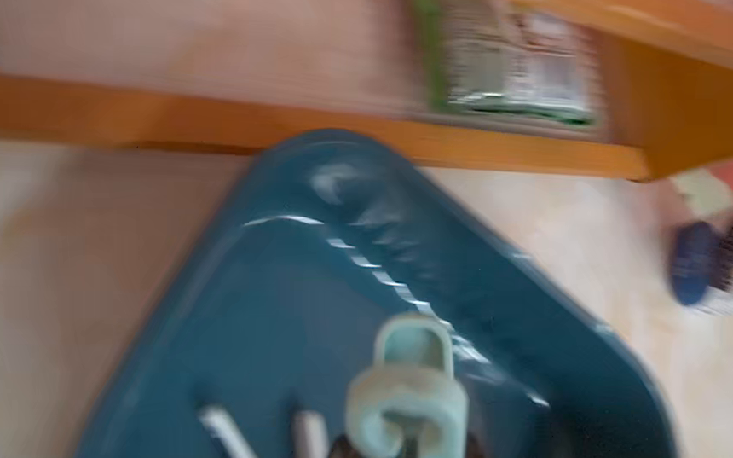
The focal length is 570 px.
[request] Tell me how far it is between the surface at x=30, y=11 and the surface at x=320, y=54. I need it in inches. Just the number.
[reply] 5
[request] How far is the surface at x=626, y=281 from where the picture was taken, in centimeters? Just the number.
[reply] 39
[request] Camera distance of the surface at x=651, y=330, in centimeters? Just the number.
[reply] 39
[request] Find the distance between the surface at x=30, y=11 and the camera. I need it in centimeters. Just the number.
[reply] 22
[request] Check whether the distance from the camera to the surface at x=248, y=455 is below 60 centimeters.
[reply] yes
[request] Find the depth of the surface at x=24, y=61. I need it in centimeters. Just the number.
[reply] 21
